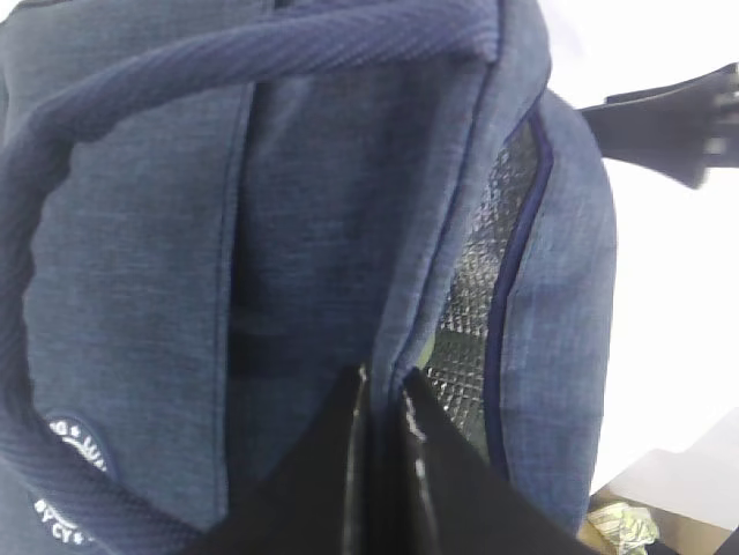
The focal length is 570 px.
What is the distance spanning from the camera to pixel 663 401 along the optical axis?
0.55 m

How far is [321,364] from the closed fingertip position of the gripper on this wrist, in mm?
20

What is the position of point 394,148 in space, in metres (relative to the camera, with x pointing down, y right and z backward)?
(-0.024, 0.005, -0.124)

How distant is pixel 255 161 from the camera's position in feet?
0.43

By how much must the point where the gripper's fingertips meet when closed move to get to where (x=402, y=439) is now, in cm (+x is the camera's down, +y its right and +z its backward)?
(-0.1, 0.3, 2.4)

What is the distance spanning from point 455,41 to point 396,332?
5.7cm

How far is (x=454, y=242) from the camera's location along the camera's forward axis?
11.1 cm

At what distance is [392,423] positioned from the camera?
102mm

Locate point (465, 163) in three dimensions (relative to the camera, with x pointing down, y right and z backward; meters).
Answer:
(-0.019, 0.019, -0.112)

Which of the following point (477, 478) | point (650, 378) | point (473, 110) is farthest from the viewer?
point (650, 378)

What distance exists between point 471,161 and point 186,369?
78 mm

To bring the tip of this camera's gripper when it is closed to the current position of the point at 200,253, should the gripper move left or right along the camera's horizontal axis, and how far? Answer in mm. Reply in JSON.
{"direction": "left", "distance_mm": 41}

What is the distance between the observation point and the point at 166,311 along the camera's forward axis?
131 millimetres

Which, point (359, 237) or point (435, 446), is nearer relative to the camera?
point (435, 446)

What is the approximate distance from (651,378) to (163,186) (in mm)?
527

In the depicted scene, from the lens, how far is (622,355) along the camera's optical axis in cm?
51.3

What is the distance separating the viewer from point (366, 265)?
127mm

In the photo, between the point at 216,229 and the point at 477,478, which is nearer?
the point at 477,478

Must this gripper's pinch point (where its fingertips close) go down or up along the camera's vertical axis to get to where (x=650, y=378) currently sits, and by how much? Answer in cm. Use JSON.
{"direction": "down", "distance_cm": 8.0}

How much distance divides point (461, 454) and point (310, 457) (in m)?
0.02

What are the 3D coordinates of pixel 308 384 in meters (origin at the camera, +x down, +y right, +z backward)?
(0.030, -0.014, -0.135)

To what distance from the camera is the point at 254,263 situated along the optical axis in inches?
5.26

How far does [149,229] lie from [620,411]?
49.0 centimetres

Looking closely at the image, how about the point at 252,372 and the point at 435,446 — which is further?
the point at 252,372

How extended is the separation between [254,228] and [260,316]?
21mm

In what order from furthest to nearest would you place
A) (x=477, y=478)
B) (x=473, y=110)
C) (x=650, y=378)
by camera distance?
(x=650, y=378), (x=473, y=110), (x=477, y=478)

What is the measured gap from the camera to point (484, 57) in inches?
4.41
